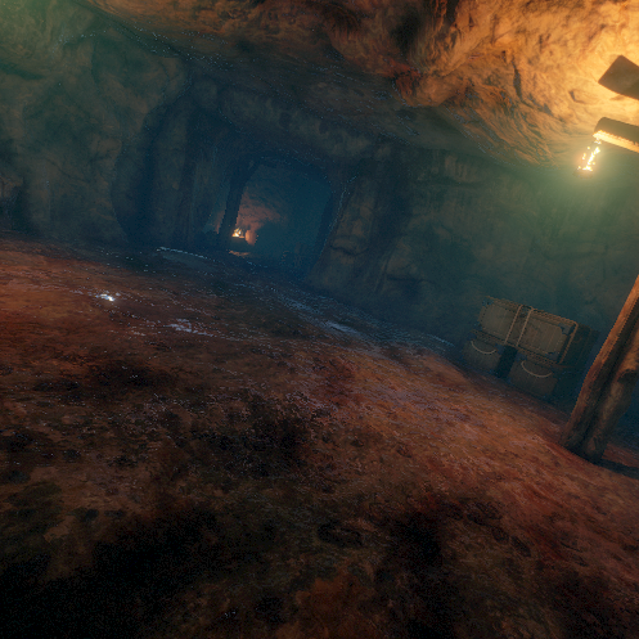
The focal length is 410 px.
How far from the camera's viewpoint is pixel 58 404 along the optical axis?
314 centimetres

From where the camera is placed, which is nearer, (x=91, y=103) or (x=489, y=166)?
(x=91, y=103)

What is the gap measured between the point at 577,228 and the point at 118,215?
1356cm

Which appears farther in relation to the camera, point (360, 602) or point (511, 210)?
point (511, 210)

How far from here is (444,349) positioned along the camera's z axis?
1106 cm

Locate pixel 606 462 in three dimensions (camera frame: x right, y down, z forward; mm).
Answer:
(4183, 2079, 5685)

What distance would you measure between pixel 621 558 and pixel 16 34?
1230 cm

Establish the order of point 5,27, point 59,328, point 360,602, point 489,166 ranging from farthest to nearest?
point 489,166, point 5,27, point 59,328, point 360,602

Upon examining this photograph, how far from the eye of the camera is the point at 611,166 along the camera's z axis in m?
8.98

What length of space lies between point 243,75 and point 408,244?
6661 mm

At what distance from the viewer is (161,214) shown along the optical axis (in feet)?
45.0

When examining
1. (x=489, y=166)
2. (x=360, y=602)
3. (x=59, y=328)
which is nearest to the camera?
(x=360, y=602)

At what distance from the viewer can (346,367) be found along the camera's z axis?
608 cm

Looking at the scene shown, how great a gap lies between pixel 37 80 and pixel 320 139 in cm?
723

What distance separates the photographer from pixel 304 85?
10834 millimetres

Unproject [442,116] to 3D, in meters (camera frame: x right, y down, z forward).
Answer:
(2.69, -4.36, 9.02)

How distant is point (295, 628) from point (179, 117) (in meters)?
14.2

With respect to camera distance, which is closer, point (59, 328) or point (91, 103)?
point (59, 328)

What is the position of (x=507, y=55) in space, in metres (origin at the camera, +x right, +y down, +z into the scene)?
(2.67, -3.70, 5.90)

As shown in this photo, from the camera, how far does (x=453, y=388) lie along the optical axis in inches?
278

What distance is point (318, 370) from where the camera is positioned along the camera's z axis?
552 cm

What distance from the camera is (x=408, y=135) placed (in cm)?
1151

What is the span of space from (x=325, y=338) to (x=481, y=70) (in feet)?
16.4
